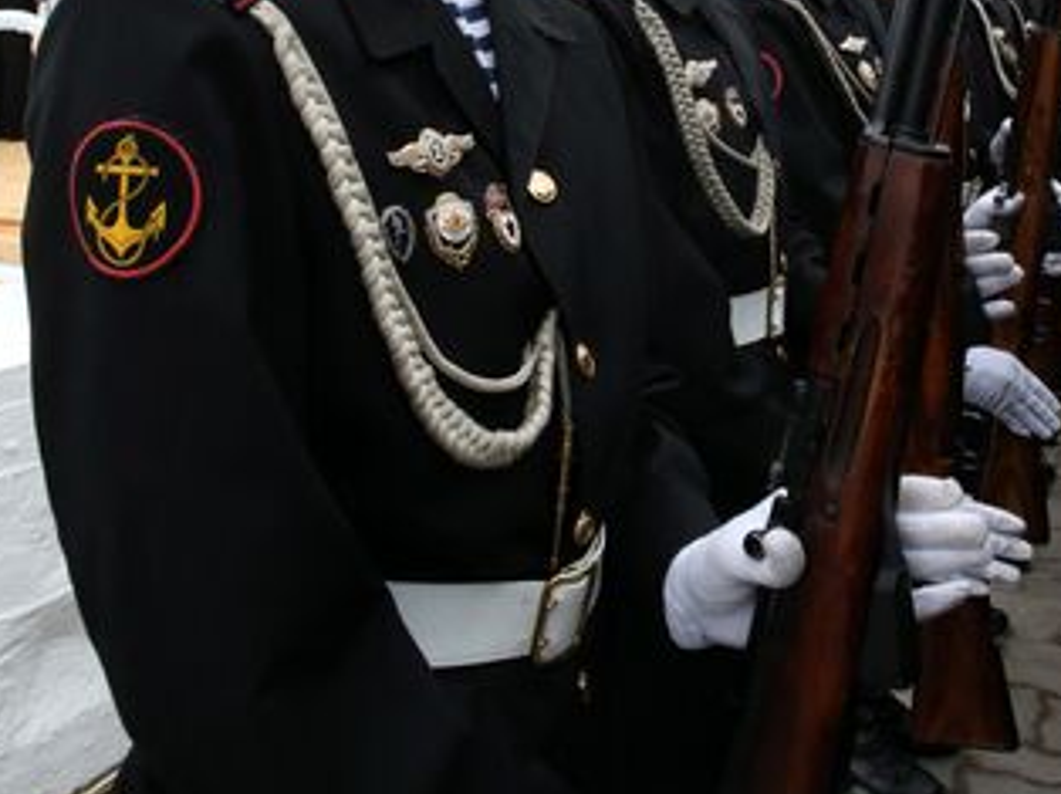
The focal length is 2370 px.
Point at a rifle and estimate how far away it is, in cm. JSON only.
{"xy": [1042, 113], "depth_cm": 319.1}
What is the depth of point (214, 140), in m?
1.103
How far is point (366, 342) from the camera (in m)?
1.161
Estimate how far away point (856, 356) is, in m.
1.299
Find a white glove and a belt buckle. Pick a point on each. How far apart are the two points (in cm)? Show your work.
White glove: at (728, 579), depth: about 131.9 cm
Belt buckle: at (555, 592), depth: about 125.0 cm
Gap in the image plane: about 9.5 cm
Depth gap = 131.9 - 125.0 = 6.9 cm
Distance = sqrt(gap in the image plane^2 + depth gap^2) = sqrt(9.5^2 + 6.9^2) = 11.7 cm
